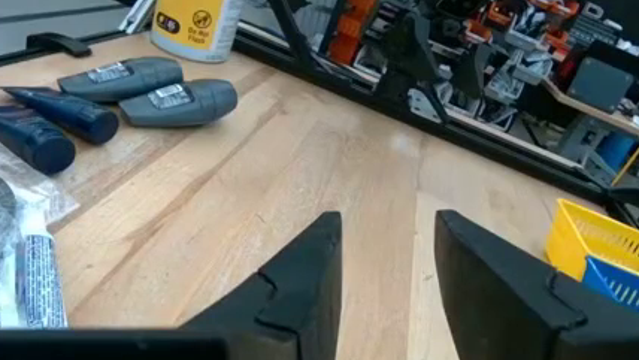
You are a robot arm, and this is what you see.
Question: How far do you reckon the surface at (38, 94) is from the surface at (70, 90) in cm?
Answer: 3.8

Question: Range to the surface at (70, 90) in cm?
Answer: 43.2

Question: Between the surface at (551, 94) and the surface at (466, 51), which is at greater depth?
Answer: surface at (551, 94)

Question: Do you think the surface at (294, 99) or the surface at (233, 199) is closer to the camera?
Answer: surface at (233, 199)

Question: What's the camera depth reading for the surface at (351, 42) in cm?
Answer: 267.0

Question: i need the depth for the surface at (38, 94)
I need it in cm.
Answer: 39.7

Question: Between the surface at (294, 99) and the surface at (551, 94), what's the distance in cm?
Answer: 198.6

